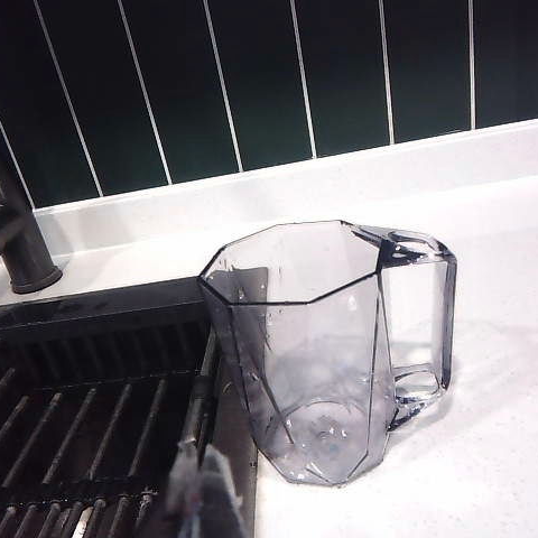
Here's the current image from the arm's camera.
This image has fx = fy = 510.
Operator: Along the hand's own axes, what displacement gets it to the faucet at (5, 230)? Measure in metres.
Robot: Shift 0.211 metres left, 0.126 metres down and 0.336 metres forward.
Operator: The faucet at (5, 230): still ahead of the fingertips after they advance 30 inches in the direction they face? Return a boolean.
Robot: false
